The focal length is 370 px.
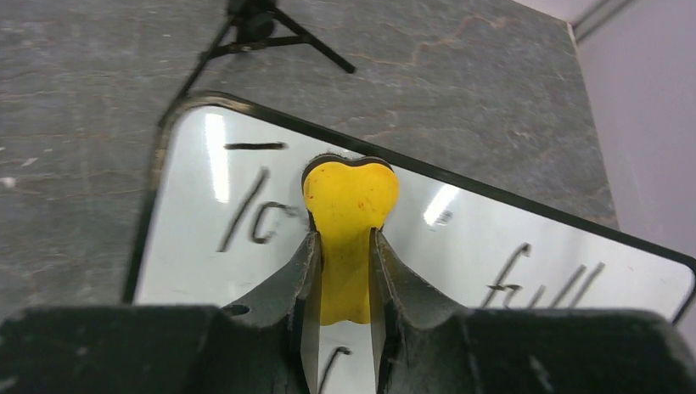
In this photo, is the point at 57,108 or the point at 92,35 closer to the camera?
the point at 57,108

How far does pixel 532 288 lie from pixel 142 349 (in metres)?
0.19

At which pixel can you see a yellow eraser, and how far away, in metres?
(349, 194), 0.141 metres

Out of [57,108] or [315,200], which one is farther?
[57,108]

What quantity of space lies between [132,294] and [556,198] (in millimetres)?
420

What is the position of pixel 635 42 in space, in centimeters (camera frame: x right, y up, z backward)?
(39.3, 21.0, -49.5)

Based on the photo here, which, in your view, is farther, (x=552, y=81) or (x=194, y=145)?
(x=552, y=81)

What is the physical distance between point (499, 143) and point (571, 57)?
23.2 centimetres

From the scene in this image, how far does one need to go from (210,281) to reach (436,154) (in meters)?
0.28

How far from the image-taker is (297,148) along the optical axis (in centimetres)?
15.5

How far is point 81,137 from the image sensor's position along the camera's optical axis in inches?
10.55

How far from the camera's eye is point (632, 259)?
19.1 centimetres

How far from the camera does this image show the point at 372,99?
1.215 ft

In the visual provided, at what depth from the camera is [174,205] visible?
5.85 inches

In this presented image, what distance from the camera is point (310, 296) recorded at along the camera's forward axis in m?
0.08

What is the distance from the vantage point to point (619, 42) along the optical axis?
0.52 m

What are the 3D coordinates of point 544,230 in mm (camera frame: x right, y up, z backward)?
(98, -17, -181)

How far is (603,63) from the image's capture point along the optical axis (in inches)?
20.97
